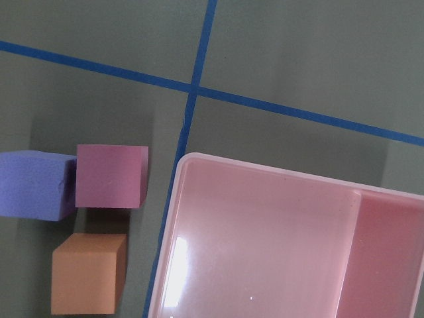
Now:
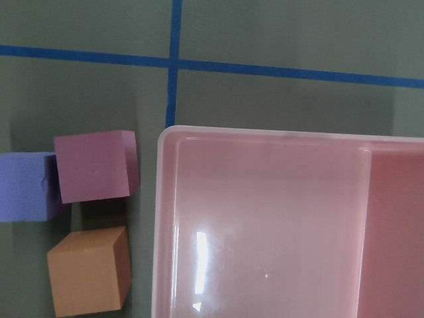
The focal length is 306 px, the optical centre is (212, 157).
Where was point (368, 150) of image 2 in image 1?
[359, 193]
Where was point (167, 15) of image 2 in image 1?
[194, 45]
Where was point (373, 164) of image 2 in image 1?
[361, 206]
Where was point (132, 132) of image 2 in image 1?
[147, 148]
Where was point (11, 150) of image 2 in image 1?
[29, 147]
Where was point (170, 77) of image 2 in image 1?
[189, 102]
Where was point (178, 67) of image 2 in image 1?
[198, 93]
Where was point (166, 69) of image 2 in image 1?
[186, 93]
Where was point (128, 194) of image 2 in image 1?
[138, 206]
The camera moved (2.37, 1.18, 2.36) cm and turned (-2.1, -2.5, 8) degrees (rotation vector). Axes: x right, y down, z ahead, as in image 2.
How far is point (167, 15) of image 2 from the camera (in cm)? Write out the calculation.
In image 1: (194, 45)
Lens distortion: small
Without the rotation = (194, 45) rotated by (2.1, 2.5, -8) degrees = (191, 35)
Disparity in x = 191 − 167 = 24 px
Pixels from centre = 191 − 212 = -21 px
Depth = (focal length × move right − pixels from centre × move ahead) ÷ disparity = (306 × 2.37 − (-21) × 2.36) ÷ 24 = (725.22 − (-49.56)) ÷ 24 = 774.78 ÷ 24 = 32.3 cm
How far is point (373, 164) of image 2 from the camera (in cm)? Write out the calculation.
In image 1: (361, 206)
Lens distortion: small
Without the rotation = (361, 206) rotated by (2.1, 2.5, -8) degrees = (382, 173)
Disparity in x = 382 − 373 = 9 px, too small to triangulate
Estimated depth ≈ 34.6 cm
